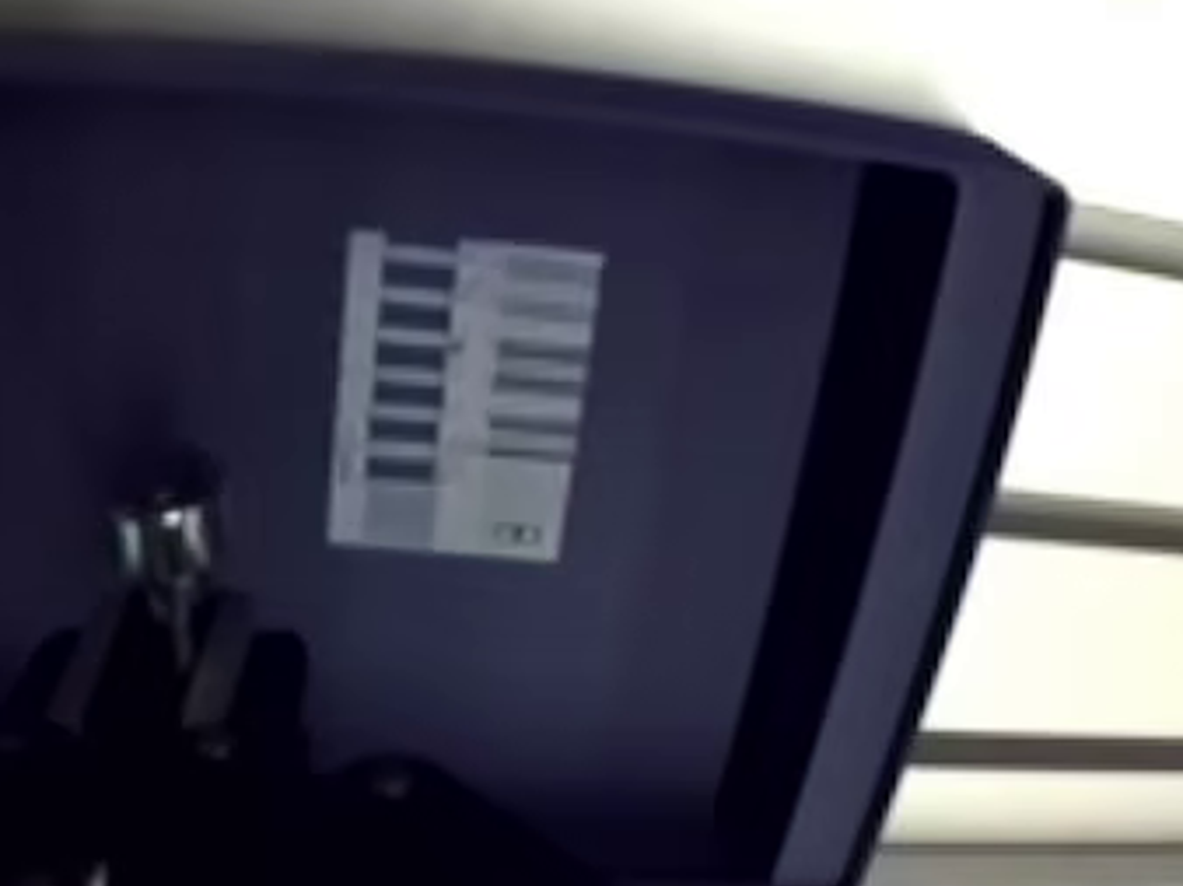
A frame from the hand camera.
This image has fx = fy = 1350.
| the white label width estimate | 3.6 cm |
